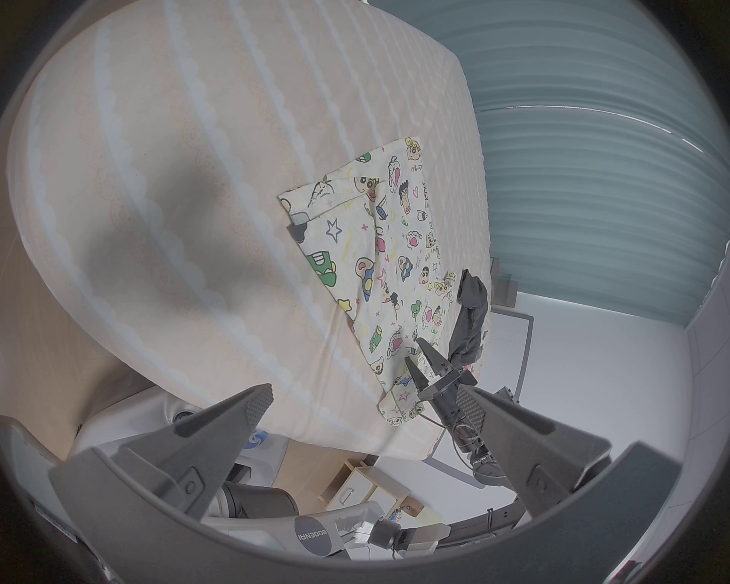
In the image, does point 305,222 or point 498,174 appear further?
point 498,174

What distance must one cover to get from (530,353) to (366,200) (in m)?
1.879

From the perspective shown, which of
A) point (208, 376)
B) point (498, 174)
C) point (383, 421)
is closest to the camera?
point (208, 376)

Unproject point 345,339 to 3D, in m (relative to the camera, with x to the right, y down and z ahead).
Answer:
(-0.027, 0.069, 0.279)

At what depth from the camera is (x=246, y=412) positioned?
0.066m

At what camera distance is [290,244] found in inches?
7.59

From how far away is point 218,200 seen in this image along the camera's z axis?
13.2cm

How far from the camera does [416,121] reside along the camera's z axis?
13.16 inches

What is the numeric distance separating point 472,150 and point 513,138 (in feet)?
1.912

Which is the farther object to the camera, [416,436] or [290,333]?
[416,436]

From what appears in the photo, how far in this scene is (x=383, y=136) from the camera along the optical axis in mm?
270

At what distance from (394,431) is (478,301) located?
1.978 feet

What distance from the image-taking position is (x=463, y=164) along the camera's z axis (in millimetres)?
608

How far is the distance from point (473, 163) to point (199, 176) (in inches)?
39.81

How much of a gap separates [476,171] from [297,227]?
101.2cm

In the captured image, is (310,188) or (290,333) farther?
(290,333)

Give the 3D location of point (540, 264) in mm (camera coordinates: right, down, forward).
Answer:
(1581, -252, 1396)

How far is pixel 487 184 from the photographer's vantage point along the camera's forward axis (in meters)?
1.204

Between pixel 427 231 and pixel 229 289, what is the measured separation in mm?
396

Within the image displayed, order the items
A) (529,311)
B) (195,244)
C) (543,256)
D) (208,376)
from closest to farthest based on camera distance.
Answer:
(195,244), (208,376), (543,256), (529,311)

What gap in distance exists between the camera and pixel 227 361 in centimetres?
16.1

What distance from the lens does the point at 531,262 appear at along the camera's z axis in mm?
1452

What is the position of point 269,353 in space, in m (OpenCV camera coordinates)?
(-0.101, 0.065, 0.193)
